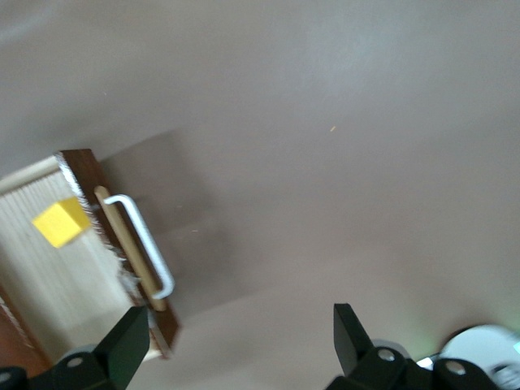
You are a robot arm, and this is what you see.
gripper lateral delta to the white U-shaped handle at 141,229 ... Left: 16 cm.
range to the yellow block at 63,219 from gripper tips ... 36 cm.
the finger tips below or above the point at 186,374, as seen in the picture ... Above.
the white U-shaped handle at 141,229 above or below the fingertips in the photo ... Above.
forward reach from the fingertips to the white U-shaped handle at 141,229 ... 29 cm.
